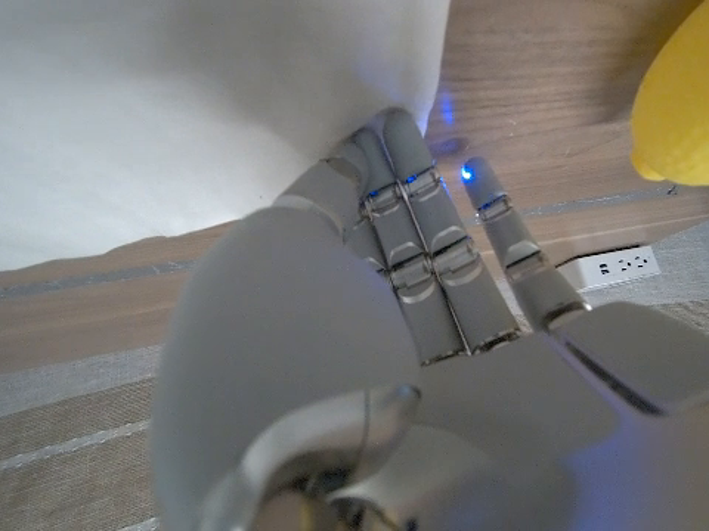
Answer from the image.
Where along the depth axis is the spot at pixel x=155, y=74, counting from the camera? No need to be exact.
10 cm.

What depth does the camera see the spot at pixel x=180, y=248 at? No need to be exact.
21 cm.

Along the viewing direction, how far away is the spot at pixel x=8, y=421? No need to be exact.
44 cm.

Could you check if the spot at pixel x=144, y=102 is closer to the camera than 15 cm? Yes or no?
Yes.

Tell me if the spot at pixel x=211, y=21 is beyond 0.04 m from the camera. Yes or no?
Yes.

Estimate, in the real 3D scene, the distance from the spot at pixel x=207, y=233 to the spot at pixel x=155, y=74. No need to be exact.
11 cm.

